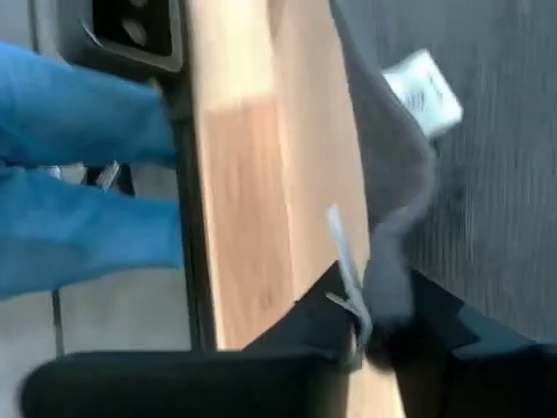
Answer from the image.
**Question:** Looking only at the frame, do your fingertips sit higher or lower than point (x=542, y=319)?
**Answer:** Higher

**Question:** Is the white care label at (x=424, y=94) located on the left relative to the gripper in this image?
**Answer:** No

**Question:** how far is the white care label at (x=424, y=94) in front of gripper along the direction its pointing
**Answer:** Approximately 0.042 m

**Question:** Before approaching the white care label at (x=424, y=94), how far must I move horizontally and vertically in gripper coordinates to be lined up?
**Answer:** Right 0.021 m and up 0.047 m

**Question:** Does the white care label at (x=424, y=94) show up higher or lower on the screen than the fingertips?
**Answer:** Higher

